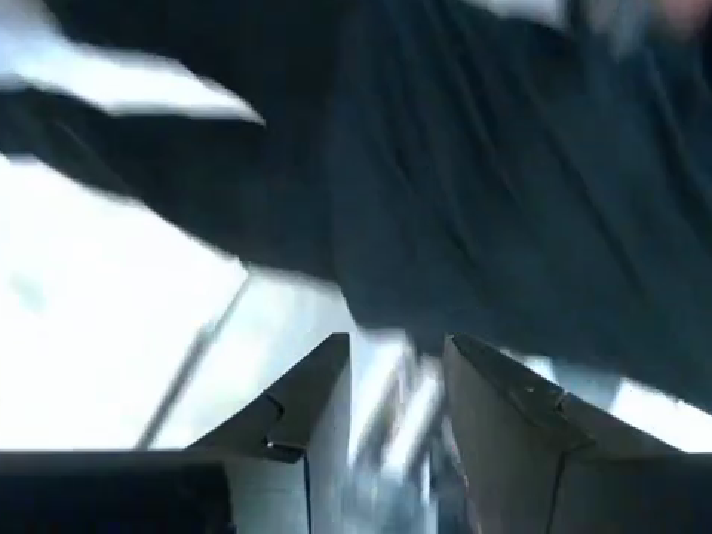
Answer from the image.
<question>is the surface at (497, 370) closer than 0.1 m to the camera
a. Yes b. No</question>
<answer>a</answer>
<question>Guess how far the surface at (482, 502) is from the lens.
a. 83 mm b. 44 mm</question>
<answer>a</answer>
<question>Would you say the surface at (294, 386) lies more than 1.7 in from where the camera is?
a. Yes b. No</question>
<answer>a</answer>
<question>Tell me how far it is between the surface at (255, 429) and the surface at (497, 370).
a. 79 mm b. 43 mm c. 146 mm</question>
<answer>b</answer>
